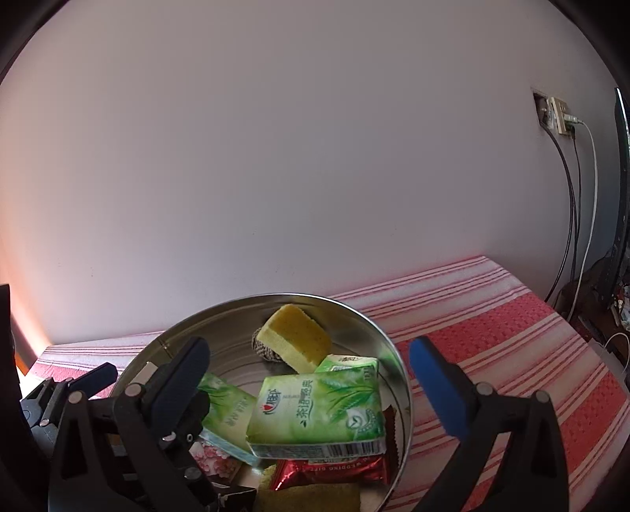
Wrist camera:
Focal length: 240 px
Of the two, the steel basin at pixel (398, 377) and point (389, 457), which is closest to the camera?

Between point (389, 457) and the steel basin at pixel (398, 377), the nearer to the camera turns out to be point (389, 457).

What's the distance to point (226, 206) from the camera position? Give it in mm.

Point (226, 206) is at a depth of 282 mm.

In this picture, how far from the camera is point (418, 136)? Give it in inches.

The distance between the lens and point (418, 136) is 9.9 in.

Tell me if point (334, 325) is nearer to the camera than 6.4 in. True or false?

false

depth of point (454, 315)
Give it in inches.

Point (454, 315) lies at roughly 9.4 in from the camera.

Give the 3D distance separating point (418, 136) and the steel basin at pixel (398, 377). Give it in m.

The steel basin at pixel (398, 377) lies at a distance from point (418, 136) of about 0.278 m.

